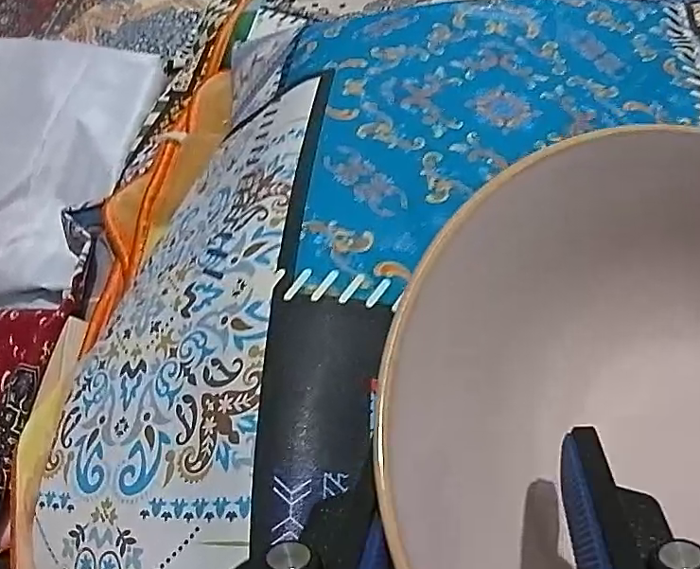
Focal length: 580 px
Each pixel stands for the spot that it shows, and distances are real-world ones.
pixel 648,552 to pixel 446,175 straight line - 20.8 centimeters
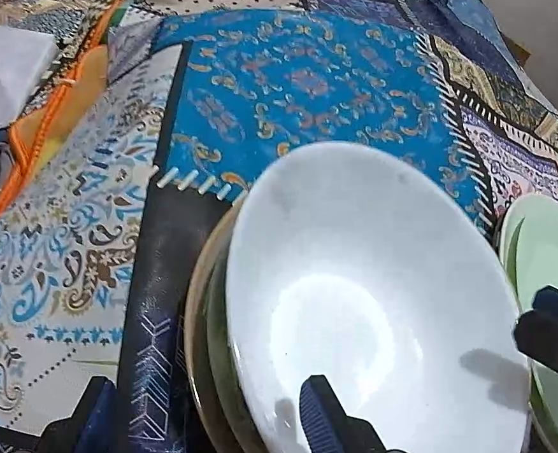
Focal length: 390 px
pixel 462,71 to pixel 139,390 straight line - 38.9 centimeters
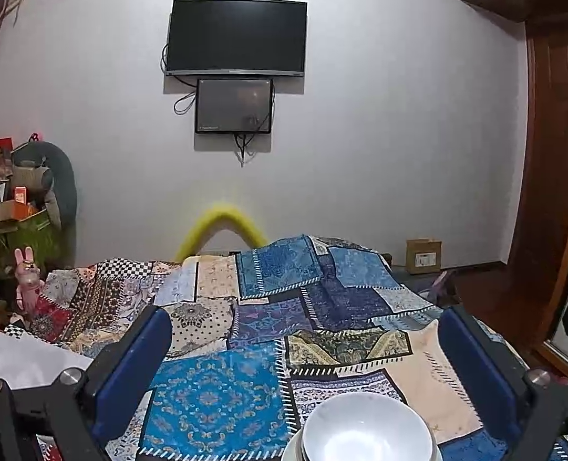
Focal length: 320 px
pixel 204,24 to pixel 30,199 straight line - 132.8 centimeters
